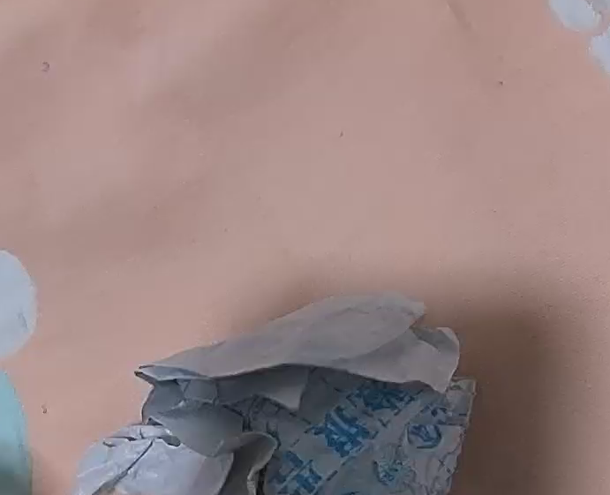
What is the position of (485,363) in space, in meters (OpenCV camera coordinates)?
(0.046, 0.028, 0.130)

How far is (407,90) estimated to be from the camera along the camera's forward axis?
14.4cm

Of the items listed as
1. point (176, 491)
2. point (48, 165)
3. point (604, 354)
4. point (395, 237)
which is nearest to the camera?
point (176, 491)

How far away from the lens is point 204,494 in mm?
88

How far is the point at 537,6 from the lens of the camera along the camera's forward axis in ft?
0.43

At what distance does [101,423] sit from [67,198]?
73 mm

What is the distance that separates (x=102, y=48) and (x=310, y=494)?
14.7 cm

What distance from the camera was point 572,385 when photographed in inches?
4.75

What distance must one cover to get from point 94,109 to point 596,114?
0.476 ft

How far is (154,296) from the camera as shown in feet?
0.54

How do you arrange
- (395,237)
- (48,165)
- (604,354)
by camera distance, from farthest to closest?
(48,165)
(395,237)
(604,354)

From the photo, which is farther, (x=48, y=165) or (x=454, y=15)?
(x=48, y=165)

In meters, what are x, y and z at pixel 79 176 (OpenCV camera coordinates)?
(-0.071, -0.026, 0.165)

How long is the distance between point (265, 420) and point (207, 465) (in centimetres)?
1.3

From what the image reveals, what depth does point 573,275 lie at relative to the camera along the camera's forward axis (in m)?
0.12

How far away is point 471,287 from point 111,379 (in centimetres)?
10.9

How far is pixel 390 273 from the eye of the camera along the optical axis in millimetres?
143

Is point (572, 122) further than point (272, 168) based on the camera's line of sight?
No

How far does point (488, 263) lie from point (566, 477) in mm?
58

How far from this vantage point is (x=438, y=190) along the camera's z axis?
0.14 meters

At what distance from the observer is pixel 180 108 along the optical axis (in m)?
0.16

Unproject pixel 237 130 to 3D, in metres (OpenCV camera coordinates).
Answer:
(-0.019, -0.035, 0.158)
